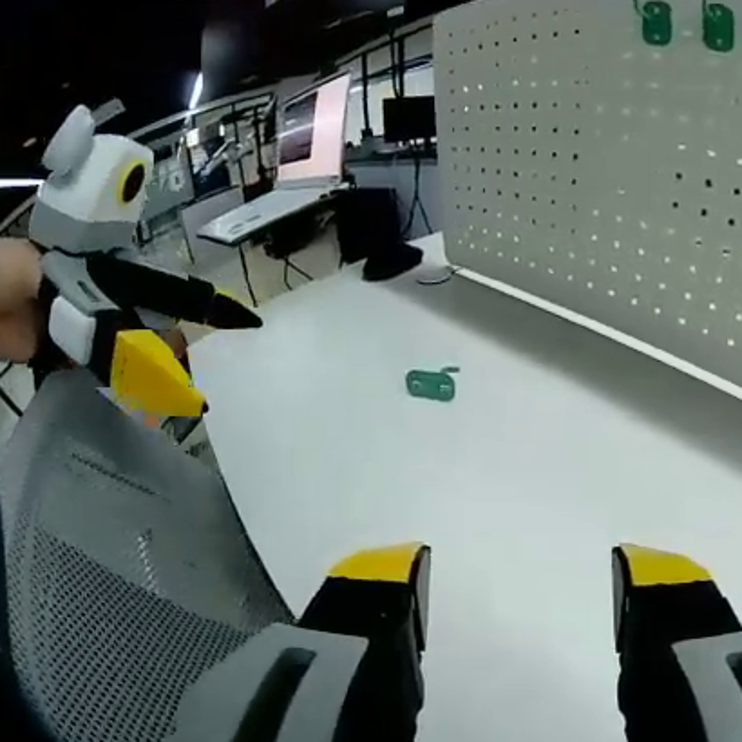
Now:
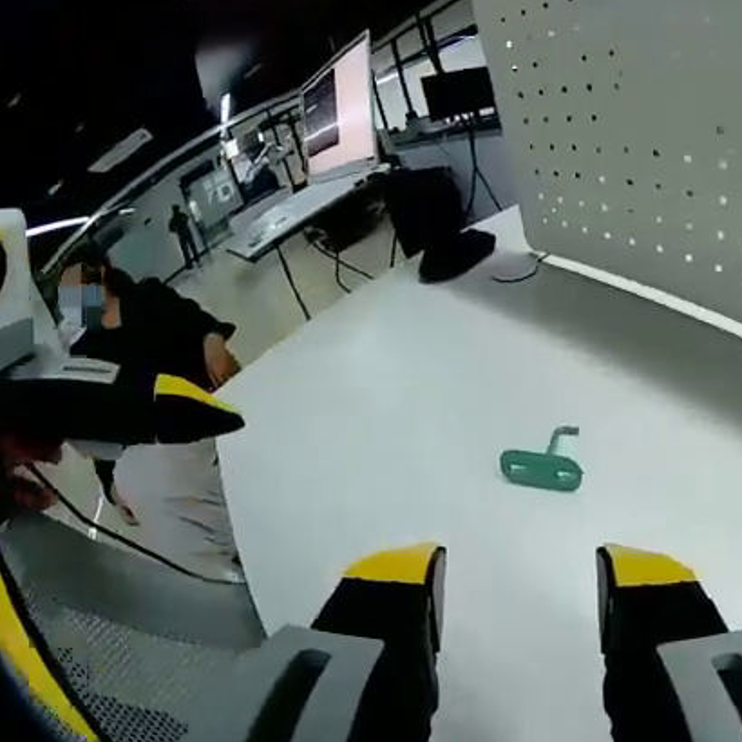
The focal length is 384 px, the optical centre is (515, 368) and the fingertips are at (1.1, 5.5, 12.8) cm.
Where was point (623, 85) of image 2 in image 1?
[540, 152]
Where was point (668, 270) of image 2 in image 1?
[552, 285]
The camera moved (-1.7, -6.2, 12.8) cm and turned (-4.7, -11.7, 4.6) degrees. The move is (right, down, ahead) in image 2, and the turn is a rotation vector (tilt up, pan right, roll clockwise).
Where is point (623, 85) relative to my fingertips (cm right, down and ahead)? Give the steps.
In image 1: (540, 152)
Lens distortion: too large to triangulate
Depth: about 20.4 cm
Right of the camera: about 7.5 cm
Down from the camera: about -19.5 cm
Offset = (right, down, depth) - fingertips = (7.5, -19.5, 20.4) - (1.1, 5.5, 12.8) = (6.4, -25.0, 7.6) cm
Would the fingertips close on that exact spot? no
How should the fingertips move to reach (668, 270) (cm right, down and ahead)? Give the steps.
In image 1: (552, 285)
Lens distortion: too large to triangulate
Depth: about 27.9 cm
Right of the camera: about 12.1 cm
Down from the camera: about -7.8 cm
Offset = (right, down, depth) - fingertips = (12.1, -7.8, 27.9) - (1.1, 5.5, 12.8) = (11.0, -13.3, 15.1) cm
Would the fingertips close on that exact spot? no
